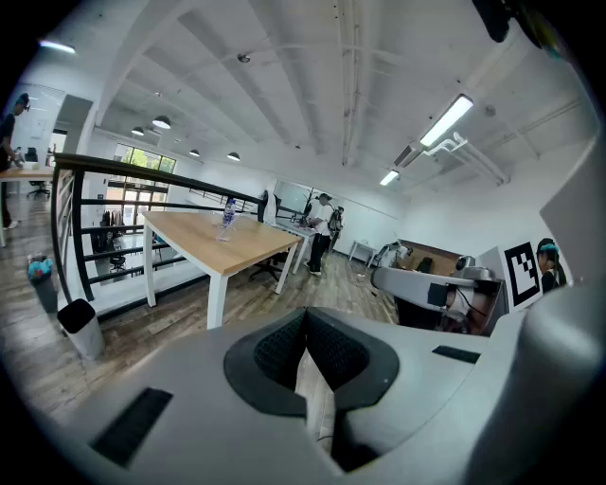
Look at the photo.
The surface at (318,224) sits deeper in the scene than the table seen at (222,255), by 2.09 metres.
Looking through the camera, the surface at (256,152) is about 5.90 metres away.
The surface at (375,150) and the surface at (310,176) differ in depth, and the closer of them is the surface at (375,150).
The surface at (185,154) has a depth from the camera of 5.34 metres.
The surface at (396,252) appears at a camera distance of 3.73 metres.
